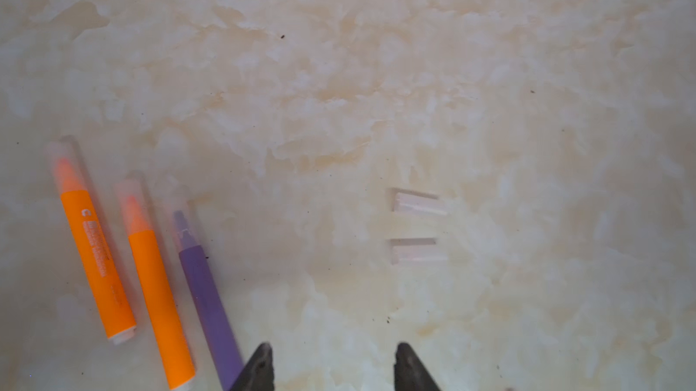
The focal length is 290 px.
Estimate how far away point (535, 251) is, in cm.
22.4
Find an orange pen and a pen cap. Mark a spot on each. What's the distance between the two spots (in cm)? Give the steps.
Orange pen: pixel (91, 244), depth ≈ 18.7 cm
Pen cap: pixel (60, 152), depth ≈ 20.8 cm
Difference across the image ≈ 7.0 cm
Depth difference = 20.8 − 18.7 = 2.1 cm
Distance = √(difference across the image² + depth difference²) = √(7.0² + 2.1²) = 7.3 cm
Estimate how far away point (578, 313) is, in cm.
21.7
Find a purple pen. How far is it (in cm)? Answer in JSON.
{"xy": [225, 353], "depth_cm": 18.3}
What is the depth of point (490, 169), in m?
0.235
